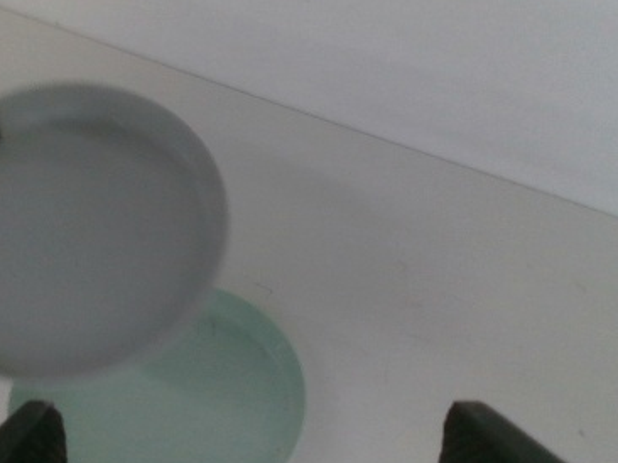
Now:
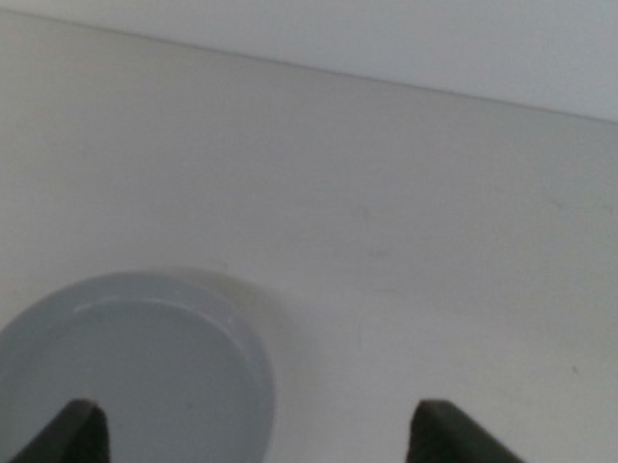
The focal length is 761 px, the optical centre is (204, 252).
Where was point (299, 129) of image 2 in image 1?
[355, 184]
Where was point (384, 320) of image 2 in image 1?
[411, 361]
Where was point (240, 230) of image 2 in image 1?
[289, 262]
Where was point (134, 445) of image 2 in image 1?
[167, 431]
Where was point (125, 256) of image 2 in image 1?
hidden
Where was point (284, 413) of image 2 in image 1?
[309, 426]
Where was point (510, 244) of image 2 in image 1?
[537, 314]
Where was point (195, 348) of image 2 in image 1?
[234, 357]
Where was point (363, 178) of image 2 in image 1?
[408, 235]
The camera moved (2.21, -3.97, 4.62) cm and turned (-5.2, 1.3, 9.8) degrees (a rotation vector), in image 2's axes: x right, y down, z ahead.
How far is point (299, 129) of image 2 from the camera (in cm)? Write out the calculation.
In image 1: (355, 184)
Lens distortion: small
With the camera's turn undone = (355, 184) rotated by (5.2, -1.3, -9.8) degrees = (319, 91)
Parallax in y = 91 - 129 = -38 px
Pixels from centre = 91 - 252 = -161 px
Depth = (focal length * move down - pixels from centre * move ahead) / parallax = (761 * (-3.97) - (-161) * 4.62) / (-38) = (-3021.17 - (-743.82)) / (-38) = -2277.35 / (-38) = 59.9 cm
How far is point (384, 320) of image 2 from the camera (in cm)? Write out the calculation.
In image 1: (411, 361)
Lens distortion: small
With the camera's turn undone = (411, 361) rotated by (5.2, -1.3, -9.8) degrees = (401, 256)
Parallax in y = 256 - 320 = -64 px
Pixels from centre = 256 - 252 = 4 px
Depth = (focal length * move down - pixels from centre * move ahead) / parallax = (761 * (-3.97) - 4 * 4.62) / (-64) = (-3021.17 - 18.48) / (-64) = -3039.65 / (-64) = 47.5 cm
